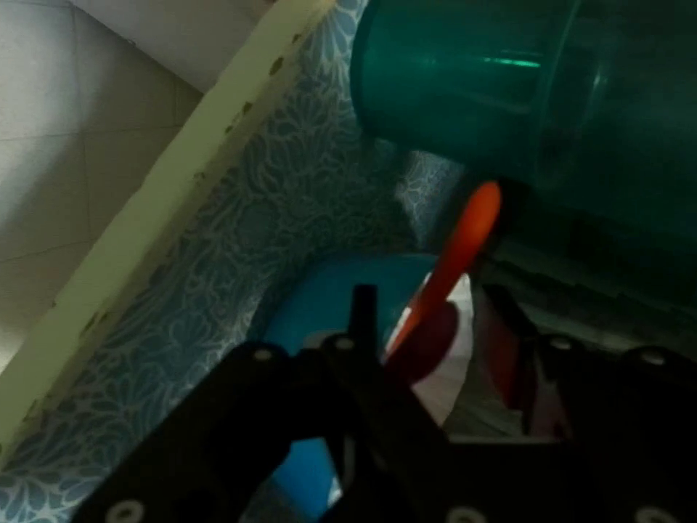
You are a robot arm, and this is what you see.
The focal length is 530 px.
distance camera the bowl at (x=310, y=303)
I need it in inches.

8.1

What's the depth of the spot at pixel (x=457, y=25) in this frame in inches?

7.8

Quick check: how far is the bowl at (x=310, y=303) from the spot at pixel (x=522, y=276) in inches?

9.1

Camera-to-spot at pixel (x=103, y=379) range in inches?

6.2

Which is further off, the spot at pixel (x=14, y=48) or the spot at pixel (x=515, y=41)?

spot at pixel (x=14, y=48)

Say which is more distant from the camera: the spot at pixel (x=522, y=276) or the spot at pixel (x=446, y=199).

spot at pixel (x=522, y=276)

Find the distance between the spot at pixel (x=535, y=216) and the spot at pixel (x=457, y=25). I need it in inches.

9.3

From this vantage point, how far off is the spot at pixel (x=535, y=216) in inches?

15.9

